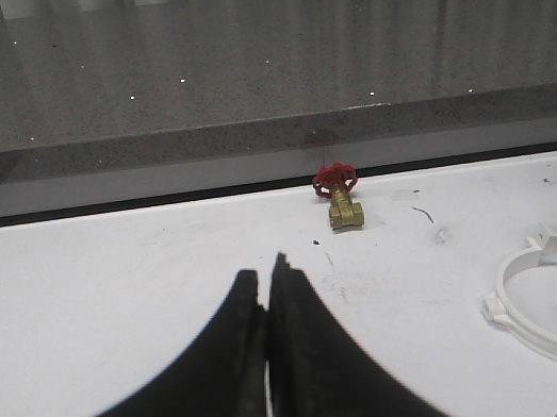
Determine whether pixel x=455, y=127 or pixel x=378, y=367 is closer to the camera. pixel x=378, y=367
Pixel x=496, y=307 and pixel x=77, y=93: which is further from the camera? pixel x=77, y=93
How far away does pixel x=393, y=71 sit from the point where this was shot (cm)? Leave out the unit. 66.8
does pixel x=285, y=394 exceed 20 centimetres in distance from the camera No
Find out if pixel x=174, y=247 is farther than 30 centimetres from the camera Yes
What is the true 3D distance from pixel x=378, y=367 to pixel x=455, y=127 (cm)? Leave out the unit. 58.3
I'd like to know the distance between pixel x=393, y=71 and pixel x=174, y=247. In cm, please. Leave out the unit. 35.5
